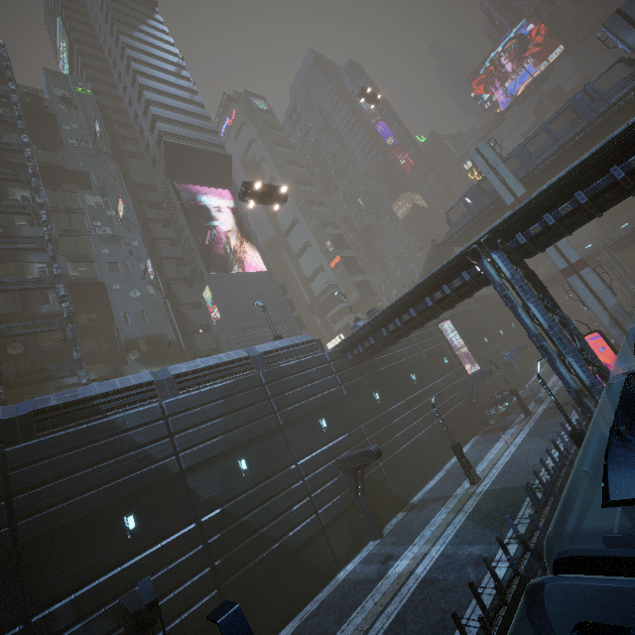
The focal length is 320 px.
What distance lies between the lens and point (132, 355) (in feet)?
94.5

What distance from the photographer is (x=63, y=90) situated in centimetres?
4034

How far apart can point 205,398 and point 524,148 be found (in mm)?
44163

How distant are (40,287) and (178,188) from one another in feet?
144

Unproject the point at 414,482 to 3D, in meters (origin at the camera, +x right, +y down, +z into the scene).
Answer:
(7.09, 12.11, 23.27)

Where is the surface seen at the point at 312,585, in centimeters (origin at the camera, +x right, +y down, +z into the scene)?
(-28, 1374, 1625)

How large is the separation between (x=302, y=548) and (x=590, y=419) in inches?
614

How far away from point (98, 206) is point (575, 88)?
359ft

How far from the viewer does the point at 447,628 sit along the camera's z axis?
33.5 ft

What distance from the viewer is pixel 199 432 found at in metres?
16.8

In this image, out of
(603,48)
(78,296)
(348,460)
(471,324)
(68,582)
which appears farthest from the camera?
(603,48)

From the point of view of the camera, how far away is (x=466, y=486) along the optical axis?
19953 mm

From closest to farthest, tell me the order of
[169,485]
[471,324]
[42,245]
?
[169,485]
[42,245]
[471,324]

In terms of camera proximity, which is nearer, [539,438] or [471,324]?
[539,438]

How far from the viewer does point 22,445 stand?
12906mm

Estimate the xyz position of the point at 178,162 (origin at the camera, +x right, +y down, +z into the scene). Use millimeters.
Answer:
(-17837, -19868, 40625)

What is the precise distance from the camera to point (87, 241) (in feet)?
105

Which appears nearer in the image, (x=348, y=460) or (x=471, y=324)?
(x=348, y=460)

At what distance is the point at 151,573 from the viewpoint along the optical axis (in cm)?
1314

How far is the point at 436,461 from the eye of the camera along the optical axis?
2555 cm

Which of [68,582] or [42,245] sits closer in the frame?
[68,582]

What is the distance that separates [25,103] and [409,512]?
184 feet

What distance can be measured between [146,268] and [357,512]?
28.7m
